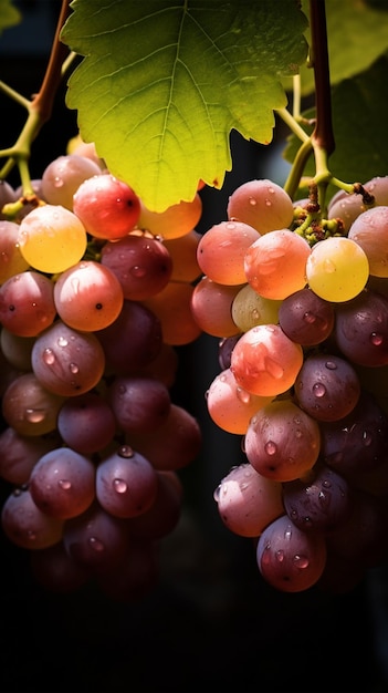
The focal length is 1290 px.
what is distance of the yellow grape seen at [52, 238] to the camera
Use mm. No need to be exact. Reply in plain English.
The picture puts the yellow grape seen at [52, 238] at a depth of 365 millimetres.
So how far away from us is the grape seen at [282, 441] in this picture (mm)? No need to be exact. Reply in plain English.
Looking through the camera, the grape seen at [282, 441] is about 334 millimetres away.
what depth is the purple grape seen at [317, 500] at
Use mm. No need to be exact. Reply in plain English.
Seen from the camera, the purple grape seen at [317, 500] lies at a depth of 340 millimetres.
When you look at this photo, can you tell me which of the two, the pink grape seen at [290, 556] or pixel [387, 79], is positioned farther away from the camera that took it? Reply in plain English.
Depth comparison of the pink grape seen at [290, 556] and pixel [387, 79]: the farther is pixel [387, 79].
What depth does the camera see pixel [314, 345] at (mm)? No need to be exact. Reply in plain English.
The distance between the lens and pixel [314, 345] is 349 millimetres.
In this photo, does pixel [272, 302] lie less than 500 millimetres from the point the shot was taken from?
Yes.
Find the depth of pixel [216, 33]. Use mm. No need to be exact. Reply in plain English.
From the viewpoint of this photo, pixel [216, 33] is 357 millimetres away.
